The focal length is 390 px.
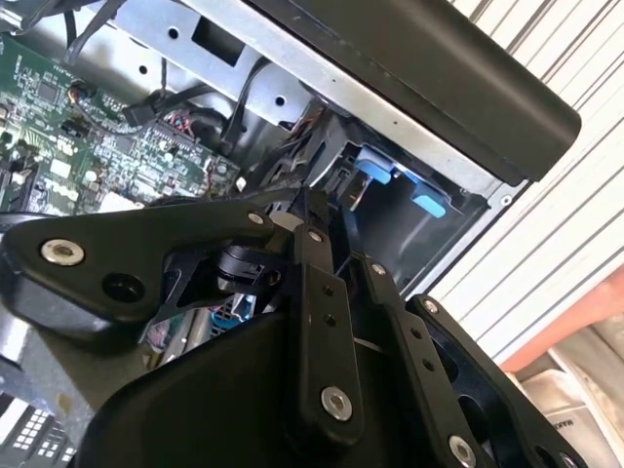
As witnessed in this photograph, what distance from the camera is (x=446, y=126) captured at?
146 millimetres

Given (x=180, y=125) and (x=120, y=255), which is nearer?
(x=120, y=255)

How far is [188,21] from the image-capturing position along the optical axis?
0.186 meters

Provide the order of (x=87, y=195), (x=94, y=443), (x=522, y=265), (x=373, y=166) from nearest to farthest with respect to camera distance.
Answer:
(x=94, y=443), (x=373, y=166), (x=87, y=195), (x=522, y=265)

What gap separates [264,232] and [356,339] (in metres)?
0.038

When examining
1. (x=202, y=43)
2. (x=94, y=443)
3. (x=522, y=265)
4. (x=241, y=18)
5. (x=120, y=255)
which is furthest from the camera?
(x=522, y=265)

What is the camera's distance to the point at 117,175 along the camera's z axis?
0.305 m

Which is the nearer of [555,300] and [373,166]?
[373,166]

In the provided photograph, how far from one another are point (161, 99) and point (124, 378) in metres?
0.239

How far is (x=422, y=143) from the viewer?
5.89 inches

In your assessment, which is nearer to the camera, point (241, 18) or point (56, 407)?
point (56, 407)

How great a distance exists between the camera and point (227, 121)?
287 mm

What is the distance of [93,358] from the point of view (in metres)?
0.063

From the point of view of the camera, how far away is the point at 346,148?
16.9cm

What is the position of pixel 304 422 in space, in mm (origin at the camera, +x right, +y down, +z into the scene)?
(-1, 29, 59)

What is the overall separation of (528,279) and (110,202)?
1.347 ft

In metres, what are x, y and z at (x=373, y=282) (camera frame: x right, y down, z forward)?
(0.019, 0.015, 0.114)

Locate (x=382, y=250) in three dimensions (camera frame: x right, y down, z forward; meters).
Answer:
(0.044, 0.011, 0.238)

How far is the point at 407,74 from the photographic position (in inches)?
5.34

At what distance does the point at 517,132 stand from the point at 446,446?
0.413 feet

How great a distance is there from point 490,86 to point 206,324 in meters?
0.226

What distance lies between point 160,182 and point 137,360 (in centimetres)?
26.6

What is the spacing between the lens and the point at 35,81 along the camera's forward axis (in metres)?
0.269
